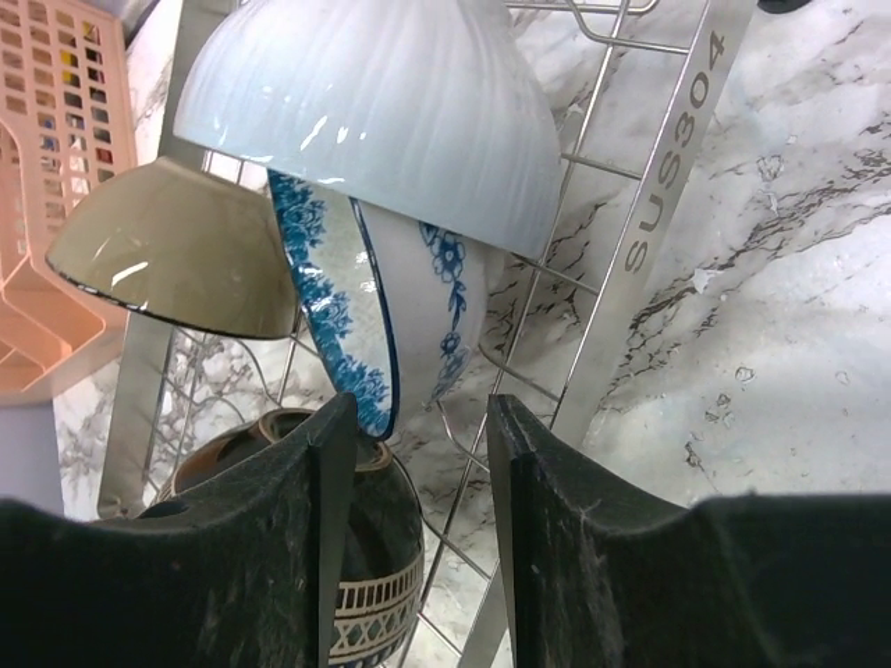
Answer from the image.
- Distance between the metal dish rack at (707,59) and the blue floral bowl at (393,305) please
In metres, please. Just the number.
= 0.103
